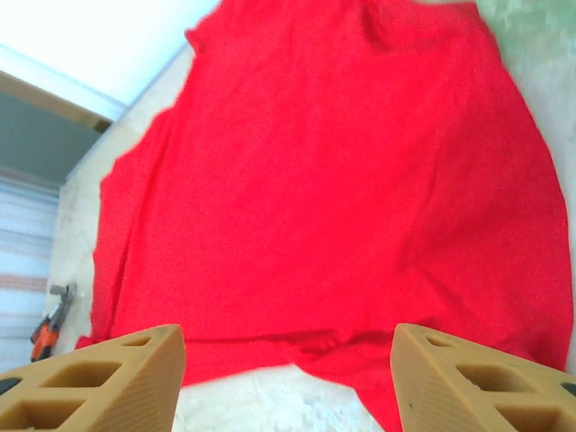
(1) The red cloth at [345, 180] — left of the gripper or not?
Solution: no
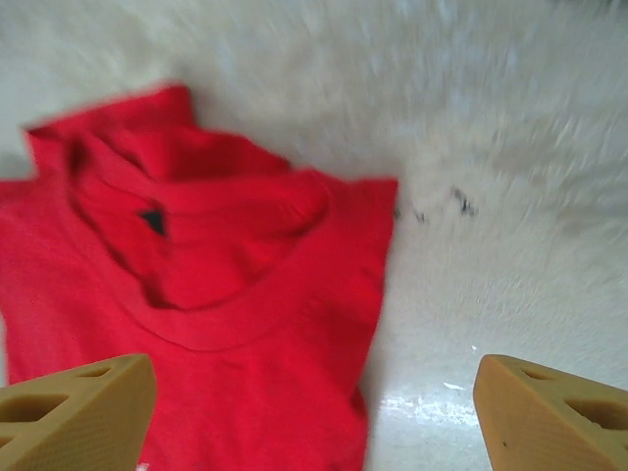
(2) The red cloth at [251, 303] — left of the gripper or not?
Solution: yes
